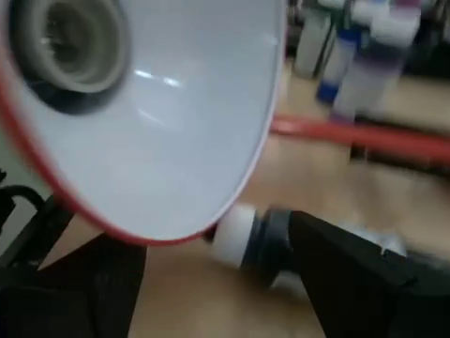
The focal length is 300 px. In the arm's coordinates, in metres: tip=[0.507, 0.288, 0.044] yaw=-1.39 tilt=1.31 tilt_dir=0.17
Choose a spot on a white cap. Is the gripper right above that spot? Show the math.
White cap: at (235, 244)
Spot straight below the gripper: (218, 221)
Error right in the picture ≈ 0.008 m
Error up in the picture ≈ 0.002 m
Picture right, in the arm's axes = (cos(yaw), sin(yaw)) = (cos(-1.39), sin(-1.39)) = (0.180, -0.984)
Picture up, in the arm's axes = (-sin(yaw), cos(yaw)) = (0.984, 0.180)
Move = error right × picture right + error up × picture up = 0.008 × (0.180, -0.984) + 0.002 × (0.984, 0.180) = (0.003, -0.008) m
New position = tip + move = (0.507, 0.288) + (0.003, -0.008) = (0.510, 0.280) m
Length of the move = √(0.003² + (-0.008)²) = 0.009 m
Lined up (within 0.02 m)? 0.009 < 0.02, so yes
